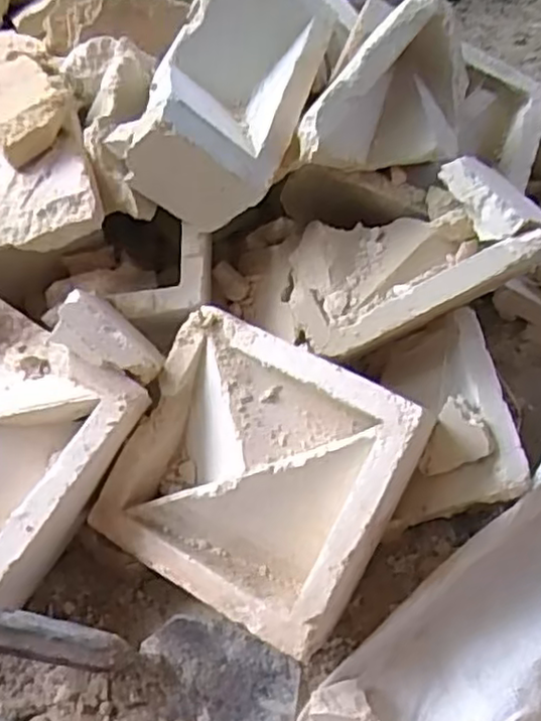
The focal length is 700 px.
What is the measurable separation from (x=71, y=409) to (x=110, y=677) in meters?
0.203

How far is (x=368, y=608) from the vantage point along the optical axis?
57.1 cm

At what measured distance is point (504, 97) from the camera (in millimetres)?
672

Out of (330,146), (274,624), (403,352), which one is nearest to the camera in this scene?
(274,624)

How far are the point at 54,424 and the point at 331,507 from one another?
0.221 metres

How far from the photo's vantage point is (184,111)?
50.0 centimetres

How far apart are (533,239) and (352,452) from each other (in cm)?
20.8

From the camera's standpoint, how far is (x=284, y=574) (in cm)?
54.9

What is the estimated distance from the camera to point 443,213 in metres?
0.576

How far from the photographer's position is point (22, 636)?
17.99 inches

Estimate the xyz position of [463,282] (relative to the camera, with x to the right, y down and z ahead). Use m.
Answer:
(0.146, -0.059, 0.528)

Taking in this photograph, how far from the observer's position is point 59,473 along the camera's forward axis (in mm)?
497

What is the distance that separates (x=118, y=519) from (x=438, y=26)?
46.5cm

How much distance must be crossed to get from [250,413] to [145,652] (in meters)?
0.188

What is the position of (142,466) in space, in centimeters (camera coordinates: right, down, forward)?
(-10.0, 8.3, 55.3)

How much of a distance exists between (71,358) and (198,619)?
0.218 m

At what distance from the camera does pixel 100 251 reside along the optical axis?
0.631 meters

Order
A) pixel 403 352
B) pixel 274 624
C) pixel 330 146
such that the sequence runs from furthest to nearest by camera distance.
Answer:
1. pixel 403 352
2. pixel 330 146
3. pixel 274 624

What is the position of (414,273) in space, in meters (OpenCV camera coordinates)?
(0.117, -0.071, 0.568)

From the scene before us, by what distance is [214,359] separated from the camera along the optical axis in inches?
21.23

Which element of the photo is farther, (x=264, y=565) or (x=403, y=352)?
(x=403, y=352)

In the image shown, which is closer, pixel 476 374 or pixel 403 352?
pixel 476 374
